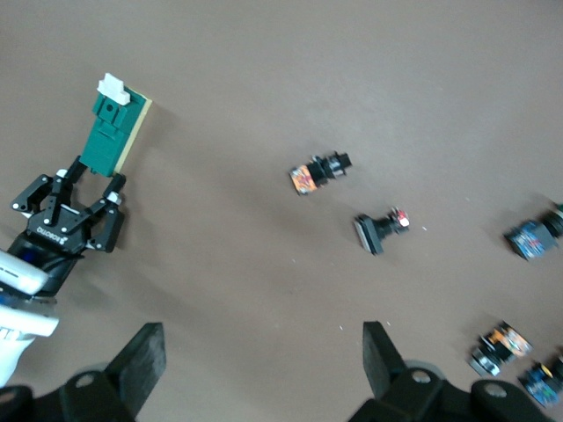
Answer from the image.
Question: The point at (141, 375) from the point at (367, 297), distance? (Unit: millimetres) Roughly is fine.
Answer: 397

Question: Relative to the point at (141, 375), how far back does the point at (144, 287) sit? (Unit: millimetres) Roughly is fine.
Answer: 387

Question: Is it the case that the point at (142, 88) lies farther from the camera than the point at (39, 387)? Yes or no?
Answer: No.

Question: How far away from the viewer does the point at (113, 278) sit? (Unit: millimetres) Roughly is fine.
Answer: 517

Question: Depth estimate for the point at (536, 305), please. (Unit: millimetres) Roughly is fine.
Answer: 457

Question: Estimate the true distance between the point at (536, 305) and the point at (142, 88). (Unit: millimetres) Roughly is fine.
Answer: 610

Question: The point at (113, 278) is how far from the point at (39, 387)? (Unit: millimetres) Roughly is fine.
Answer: 250

